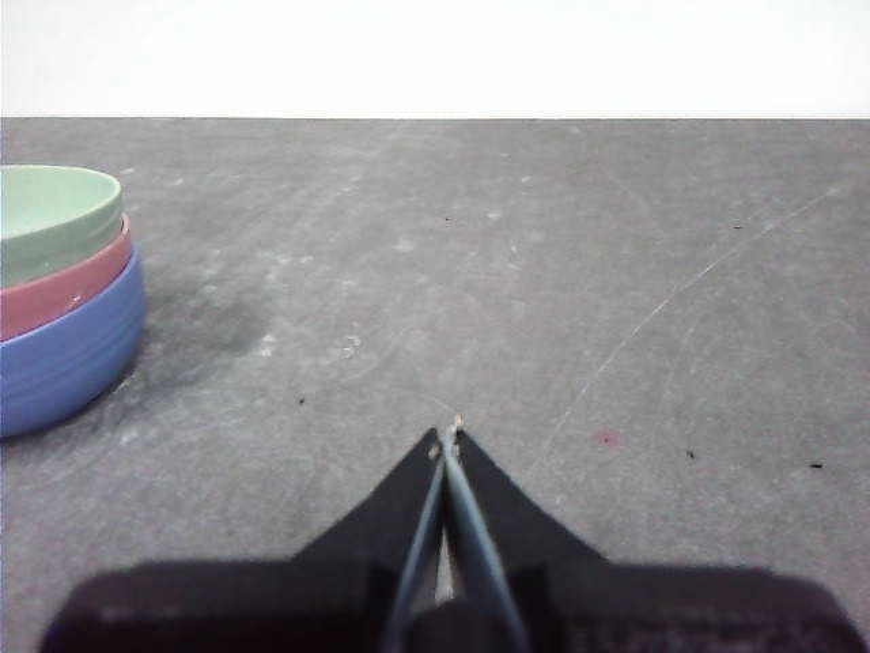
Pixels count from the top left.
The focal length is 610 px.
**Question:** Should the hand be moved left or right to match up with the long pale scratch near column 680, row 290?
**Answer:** right

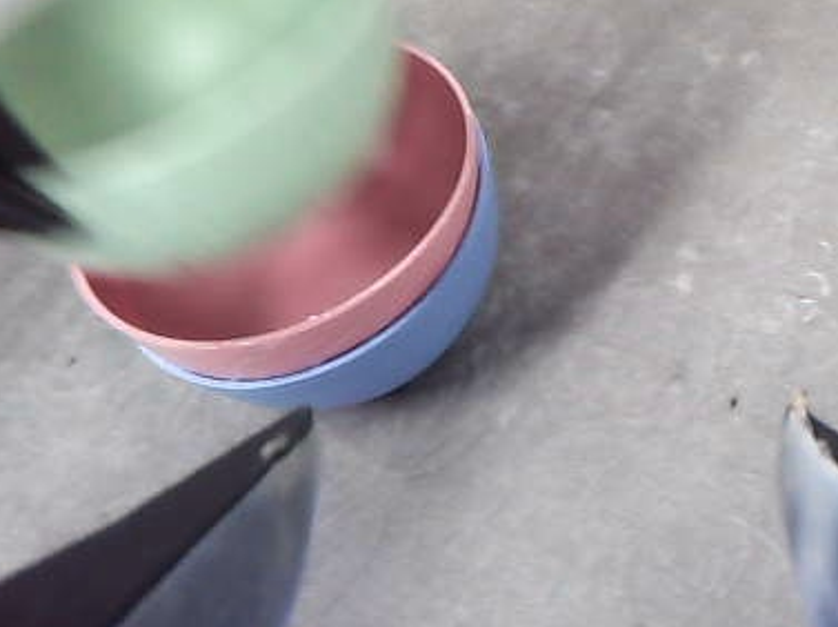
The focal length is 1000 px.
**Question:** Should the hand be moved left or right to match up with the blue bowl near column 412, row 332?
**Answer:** left

